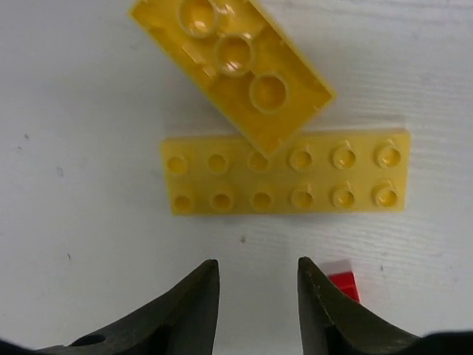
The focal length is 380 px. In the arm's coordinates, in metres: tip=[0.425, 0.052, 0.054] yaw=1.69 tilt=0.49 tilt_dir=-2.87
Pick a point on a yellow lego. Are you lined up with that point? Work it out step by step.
Yellow lego: pixel (213, 28)
Spot straight below the gripper: (264, 241)
Error right in the image ≈ -0.010 m
Error up in the image ≈ 0.084 m
Image right, in the arm's axes = (cos(yaw), sin(yaw)) = (cos(1.69), sin(1.69)) = (-0.119, 0.993)
Image up, in the arm's axes = (-sin(yaw), cos(yaw)) = (-0.993, -0.119)
Move = error right × image right + error up × image up = -0.010 × (-0.119, 0.993) + 0.084 × (-0.993, -0.119) = (-0.082, -0.020) m
Goal = tip + move = (0.425, 0.052) + (-0.082, -0.020) = (0.343, 0.032) m
Length of the move = √((-0.082)² + (-0.020)²) = 0.084 m
Lined up (within 0.02 m)? 0.084 ≥ 0.02, so no
